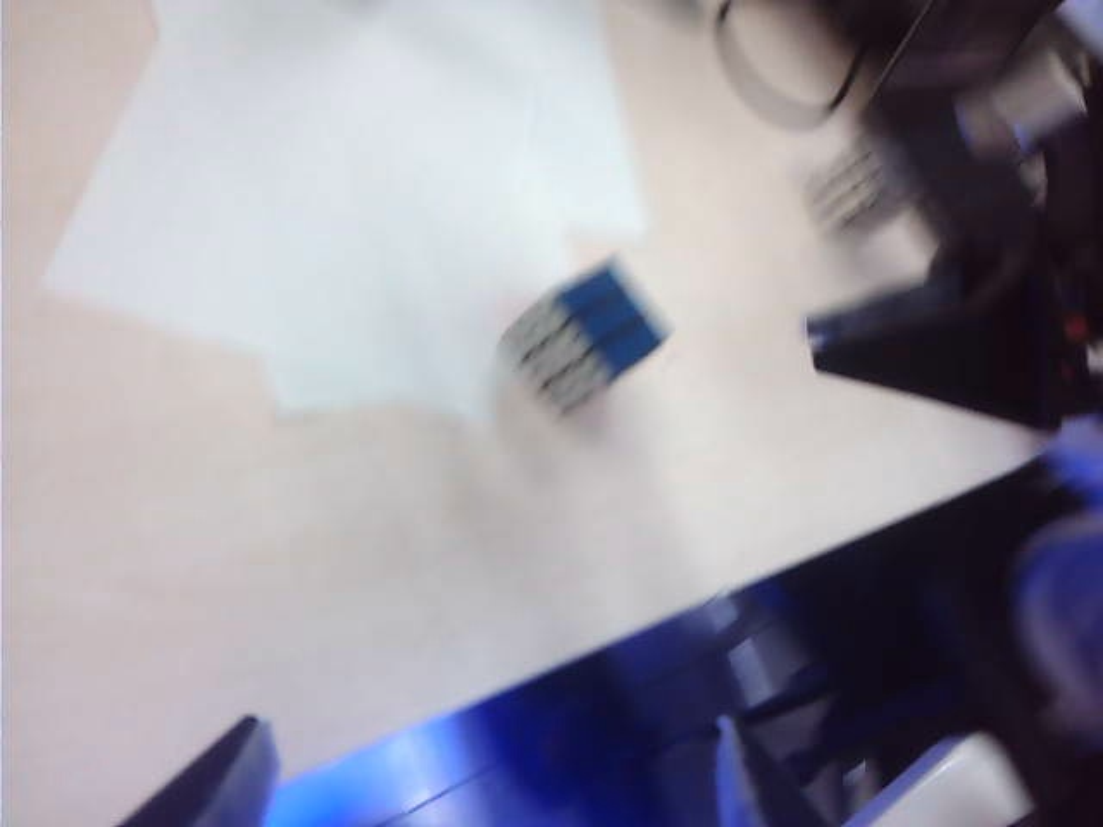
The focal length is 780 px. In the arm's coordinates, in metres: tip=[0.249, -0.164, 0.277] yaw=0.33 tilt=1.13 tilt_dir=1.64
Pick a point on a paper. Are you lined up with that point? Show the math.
Paper: pixel (343, 192)
Going straight down, the gripper lands: below the image
Gap right in the image ~ -0.002 m
Gap up in the image ~ 0.310 m
Image right, in the arm's axes = (cos(yaw), sin(yaw)) = (cos(0.33), sin(0.33)) = (0.946, 0.324)
Image up, in the arm's axes = (-sin(yaw), cos(yaw)) = (-0.324, 0.946)
Move = gap right * image right + gap up * image up = -0.002 * (0.946, 0.324) + 0.310 * (-0.324, 0.946) = (-0.102, 0.293) m
New position = tip + move = (0.249, -0.164) + (-0.102, 0.293) = (0.147, 0.129) m
Distance to move = sqrt((-0.102)**2 + 0.293**2) = 0.310 m
Lined up (within 0.02 m)? 0.310 >= 0.02, so no
